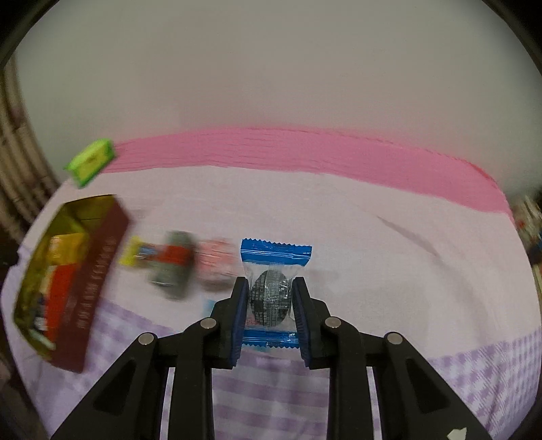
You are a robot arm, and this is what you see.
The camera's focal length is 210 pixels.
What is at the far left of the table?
It's an open box with a reddish-brown side and some colourful items inside.
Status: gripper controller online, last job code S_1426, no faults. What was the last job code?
The last job code was S_1426.
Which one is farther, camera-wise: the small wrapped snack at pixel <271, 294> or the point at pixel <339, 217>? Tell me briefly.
The more distant is the point at pixel <339, 217>.
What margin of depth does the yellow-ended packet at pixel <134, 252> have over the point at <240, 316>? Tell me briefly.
The yellow-ended packet at pixel <134, 252> is 0.110m farther back.
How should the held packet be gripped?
Hold it gently by its sides so the wrapper and contents aren't crushed.
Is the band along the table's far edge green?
No, it's pink.
